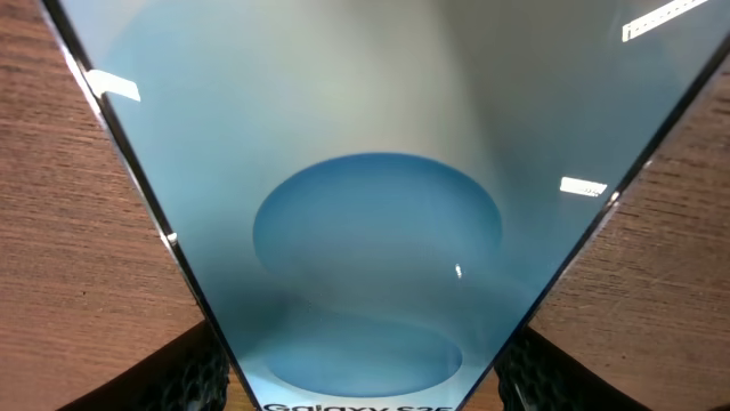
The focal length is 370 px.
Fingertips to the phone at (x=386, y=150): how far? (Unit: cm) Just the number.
5.8

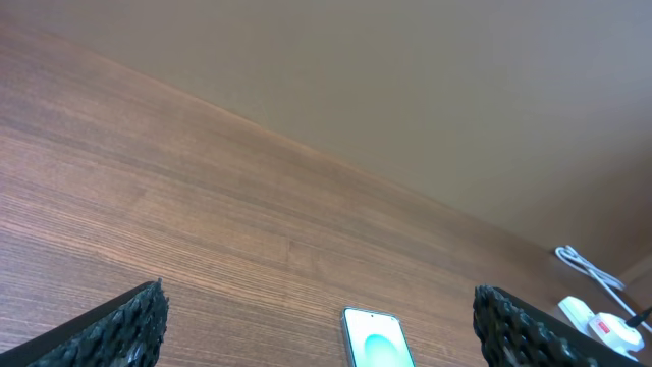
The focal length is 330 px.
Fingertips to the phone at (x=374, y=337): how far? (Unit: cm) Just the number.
25.6

